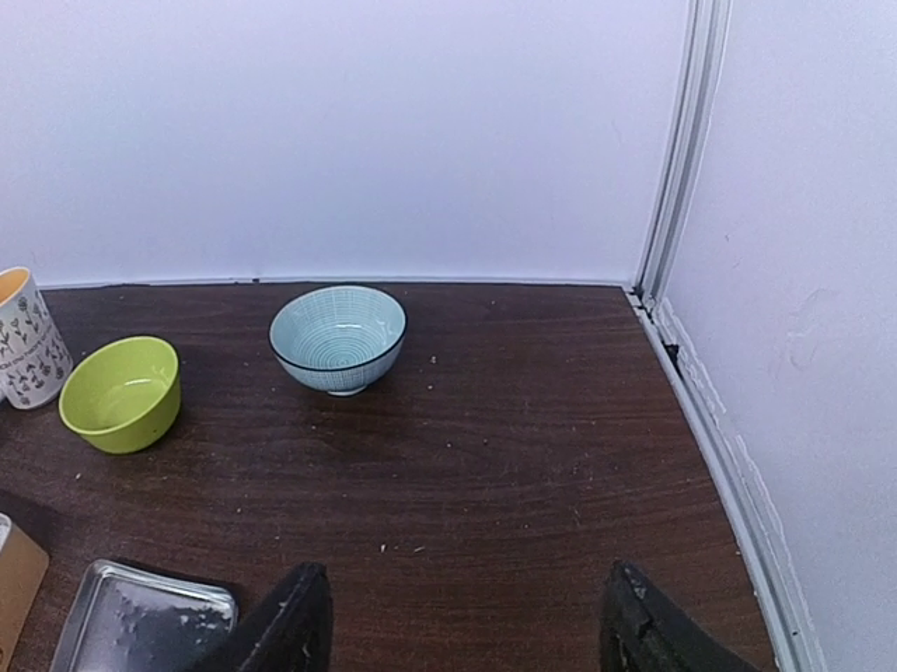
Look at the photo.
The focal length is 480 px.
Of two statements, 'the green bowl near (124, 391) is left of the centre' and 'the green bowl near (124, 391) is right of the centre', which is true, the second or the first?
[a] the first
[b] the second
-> [a] the first
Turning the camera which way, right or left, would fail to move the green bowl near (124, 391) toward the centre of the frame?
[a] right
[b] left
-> [a] right
